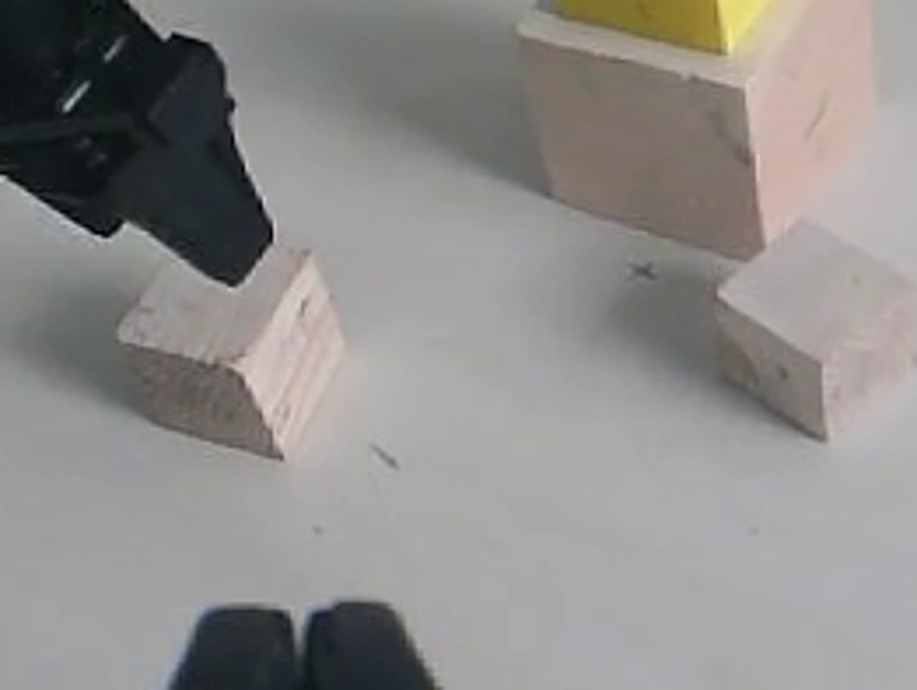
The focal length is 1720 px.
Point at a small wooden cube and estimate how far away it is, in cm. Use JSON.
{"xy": [232, 366], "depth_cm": 52.8}
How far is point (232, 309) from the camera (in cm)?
54.2
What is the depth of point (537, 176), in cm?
61.0
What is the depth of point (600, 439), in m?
0.529
